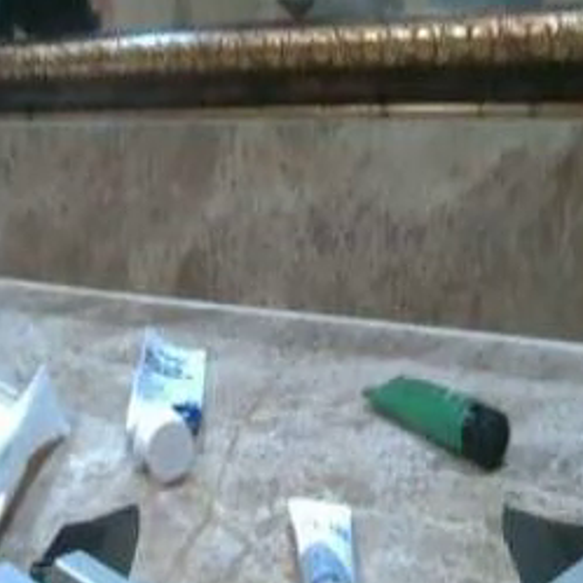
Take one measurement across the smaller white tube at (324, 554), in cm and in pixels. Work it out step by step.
Real size: about 2.9 cm
Edges: (297, 558), (355, 551)
Size in the image = sqrt((355 - 297)^2 + (558 - 551)^2) = 58 px
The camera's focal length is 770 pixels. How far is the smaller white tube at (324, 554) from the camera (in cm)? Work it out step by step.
Distance = focal length * real size / size in the image = 770 * 2.9 / 58 = 38.5 cm
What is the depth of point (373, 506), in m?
0.422
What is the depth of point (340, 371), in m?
0.550
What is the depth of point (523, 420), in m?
0.479
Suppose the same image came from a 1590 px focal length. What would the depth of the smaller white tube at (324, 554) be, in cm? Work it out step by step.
Distance = focal length * real size / size in the image = 1590 * 2.9 / 58 = 79.5 cm
